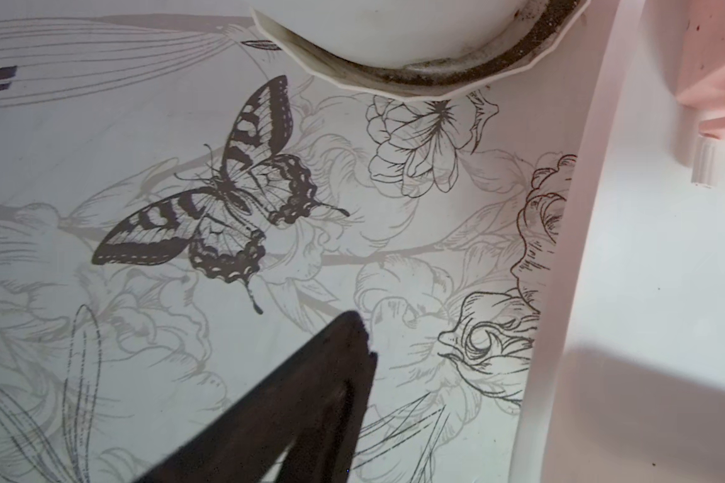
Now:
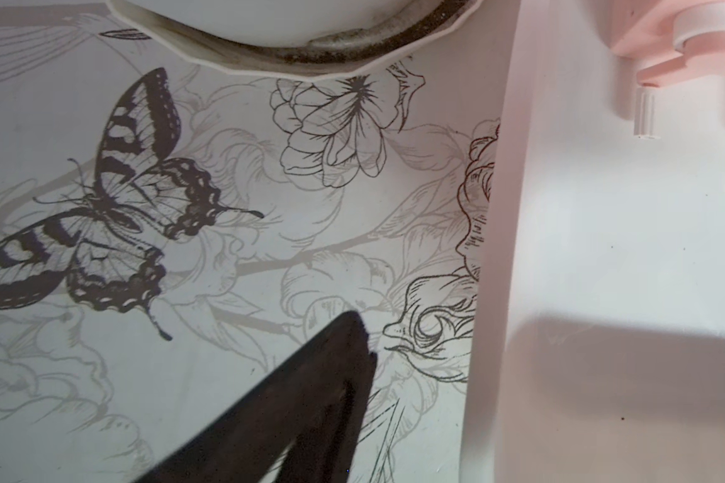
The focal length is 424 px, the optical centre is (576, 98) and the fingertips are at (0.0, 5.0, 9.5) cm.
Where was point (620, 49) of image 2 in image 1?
[684, 99]
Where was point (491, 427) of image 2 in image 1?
[539, 445]
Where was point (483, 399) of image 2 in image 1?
[535, 414]
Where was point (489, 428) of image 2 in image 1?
[537, 445]
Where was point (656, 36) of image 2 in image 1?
[723, 90]
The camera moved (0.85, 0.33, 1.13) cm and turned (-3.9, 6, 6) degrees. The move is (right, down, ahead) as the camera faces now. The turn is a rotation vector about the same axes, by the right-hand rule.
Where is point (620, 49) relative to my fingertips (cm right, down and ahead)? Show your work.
Same point in image 1: (684, 99)
Lens distortion: small
With the camera's turn undone = (684, 99) rotated by (3.9, -6, -6) degrees = (636, 62)
Shift in x = 636 - 620 = 16 px
Pixels from centre = 636 - 576 = 60 px
Depth = (focal length × move right - pixels from centre × move ahead) / shift = (424 × 0.85 - 60 × 1.13) / 16 = (360.4 - 67.8) / 16 = 292.6 / 16 = 18.3 cm
Right of the camera = (x - centre x) × depth / focal length = (620 - 576) × 18.3 / 424 = 1.9 cm
Down from the camera = (y - centre y) × depth / focal length = (49 - 98) × 18.3 / 424 = -2.1 cm
From the fingertips = (right, down, depth) - fingertips = (1.9, -2.1, 18.3) - (0.0, 5.0, 9.5) = (1.9, -7.1, 8.8) cm
Would the fingertips close on that exact spot? no
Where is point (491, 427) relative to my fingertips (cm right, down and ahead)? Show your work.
Same point in image 1: (539, 445)
Lens distortion: small
With the camera's turn undone = (539, 445) rotated by (3.9, -6, -6) degrees = (531, 406)
Shift in x = 531 - 491 = 40 px
Pixels from centre = 531 - 576 = -45 px
Depth = (focal length × move right - pixels from centre × move ahead) / shift = (424 × 0.85 - (-45) × 1.13) / 40 = (360.4 - (-50.85)) / 40 = 411.25 / 40 = 10.3 cm
Right of the camera ≈ -2.1 cm
Down from the camera ≈ 7.5 cm
From the fingertips = (right, down, depth) - fingertips = (-2.1, 7.5, 10.3) - (0.0, 5.0, 9.5) = (-2.1, 2.5, 0.8) cm
Would the fingertips close on that exact spot? no
